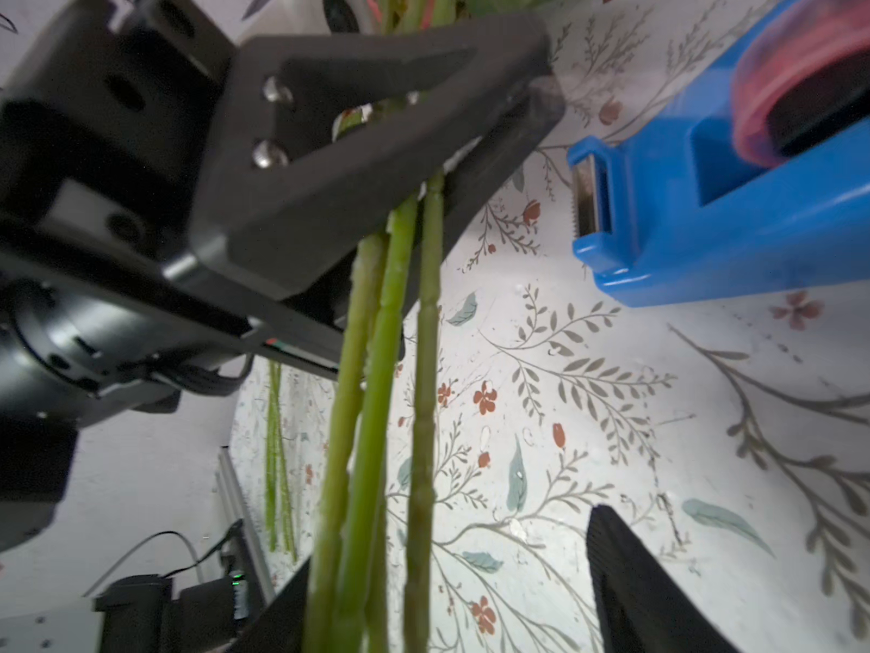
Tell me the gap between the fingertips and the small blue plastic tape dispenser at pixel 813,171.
About 10.6 cm straight-line.

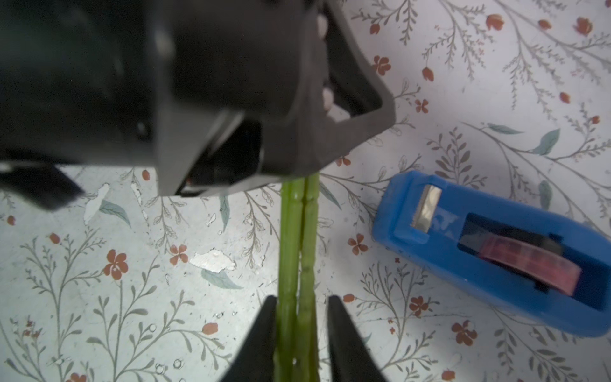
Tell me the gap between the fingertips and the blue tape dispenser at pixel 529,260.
About 11.3 cm straight-line.

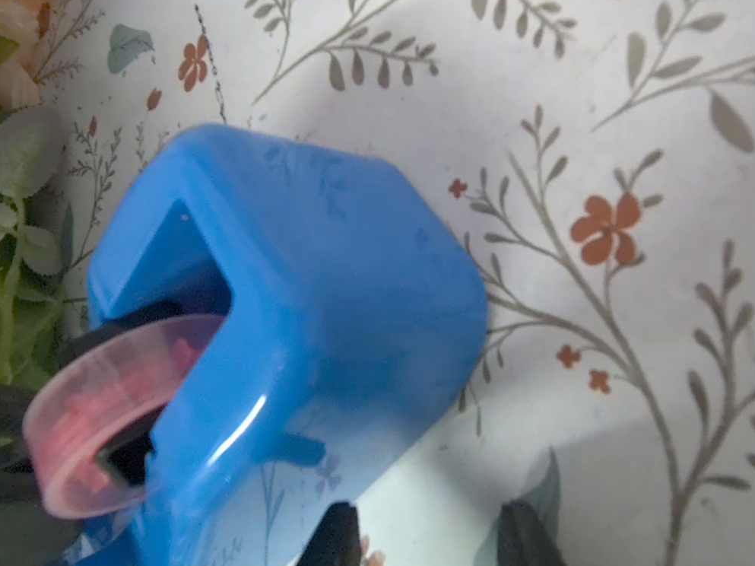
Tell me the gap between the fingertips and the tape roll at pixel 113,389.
About 6.0 cm straight-line.

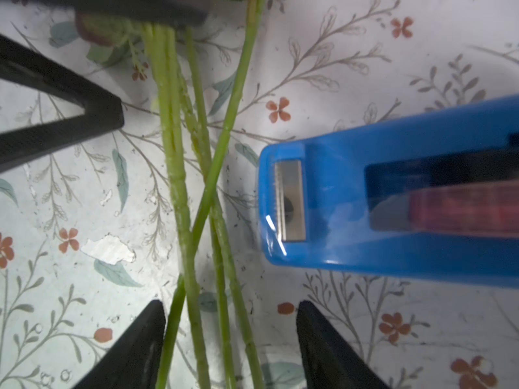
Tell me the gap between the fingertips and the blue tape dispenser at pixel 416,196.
About 8.1 cm straight-line.

